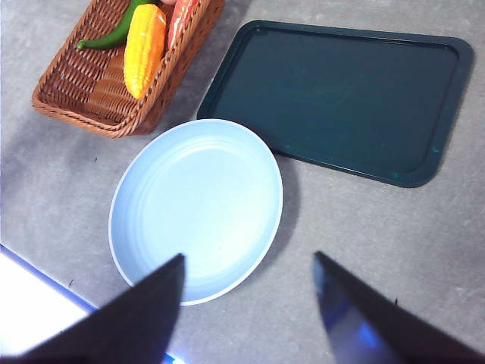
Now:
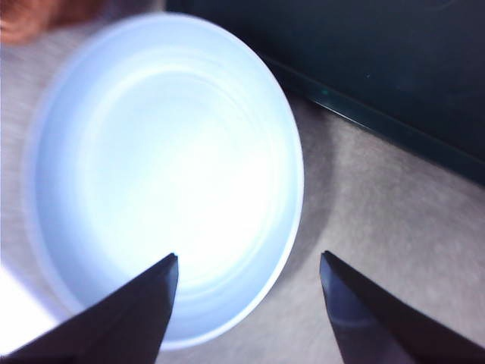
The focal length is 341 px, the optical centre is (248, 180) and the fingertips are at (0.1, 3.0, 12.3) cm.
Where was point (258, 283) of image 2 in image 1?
[256, 256]
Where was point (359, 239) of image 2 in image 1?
[317, 218]
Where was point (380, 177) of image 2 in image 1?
[322, 184]
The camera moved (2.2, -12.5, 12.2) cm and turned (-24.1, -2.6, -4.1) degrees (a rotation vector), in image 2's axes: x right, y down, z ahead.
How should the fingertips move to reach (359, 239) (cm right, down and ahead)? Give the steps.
Match in image 1: (317, 218)
Lens distortion: small
Without the rotation = (317, 218) rotated by (24.1, 2.6, 4.1) degrees = (339, 76)
Parallax in y = 76 - 239 = -163 px
Pixels from centre = 76 - 180 = -104 px
Depth = (focal length · move down - pixels from centre · move ahead) / parallax = (341 · (-12.5) - (-104) · 12.2) / (-163) = (-4262.5 - (-1268.8)) / (-163) = -2993.7 / (-163) = 18.4 cm
Right of the camera = (x - centre x) · depth / focal length = (359 - 248) · 18.4 / 341 = 6.0 cm
Down from the camera = (y - centre y) · depth / focal length = (239 - 180) · 18.4 / 341 = 3.2 cm
From the fingertips = (right, down, depth) - fingertips = (6.0, 3.2, 18.4) - (0.1, 3.0, 12.3) = (5.9, 0.2, 6.1) cm
Between the fingers? no
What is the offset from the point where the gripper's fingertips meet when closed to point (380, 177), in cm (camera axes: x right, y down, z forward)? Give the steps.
Match in image 1: (322, 184)
Lens distortion: small
Without the rotation = (322, 184) rotated by (24.1, 2.6, 4.1) degrees = (351, 38)
Parallax in y = 38 - 177 = -139 px
Pixels from centre = 38 - 180 = -142 px
Depth = (focal length · move down - pixels from centre · move ahead) / parallax = (341 · (-12.5) - (-142) · 12.2) / (-139) = (-4262.5 - (-1732.4)) / (-139) = -2530.1 / (-139) = 18.2 cm
Right of the camera = (x - centre x) · depth / focal length = (380 - 248) · 18.2 / 341 = 7.0 cm
Down from the camera = (y - centre y) · depth / focal length = (177 - 180) · 18.2 / 341 = -0.2 cm
From the fingertips = (right, down, depth) - fingertips = (7.0, -0.2, 18.2) - (0.1, 3.0, 12.3) = (6.9, -3.2, 5.9) cm
Between the fingers? no
